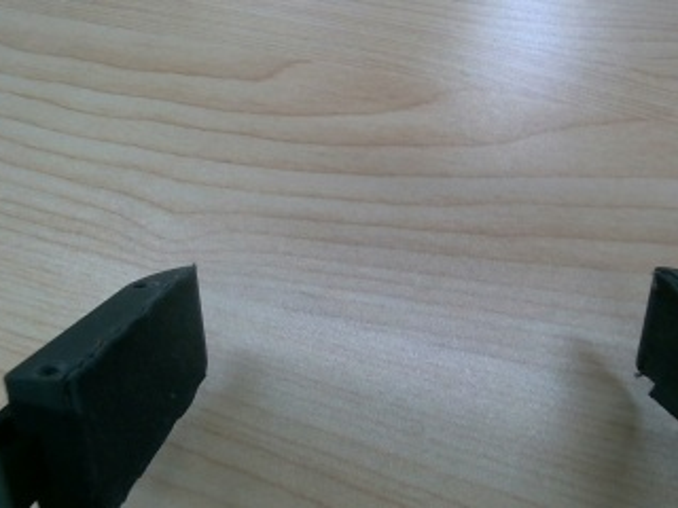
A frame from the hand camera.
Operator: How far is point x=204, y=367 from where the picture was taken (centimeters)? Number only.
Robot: 10.4
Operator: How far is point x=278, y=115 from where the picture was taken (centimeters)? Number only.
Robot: 14.5
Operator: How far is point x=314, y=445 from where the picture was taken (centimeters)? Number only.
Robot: 9.8
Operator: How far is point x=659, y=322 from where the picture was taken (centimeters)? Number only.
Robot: 7.5
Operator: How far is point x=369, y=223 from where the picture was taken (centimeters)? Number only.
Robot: 12.4
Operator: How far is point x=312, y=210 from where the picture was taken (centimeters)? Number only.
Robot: 12.7
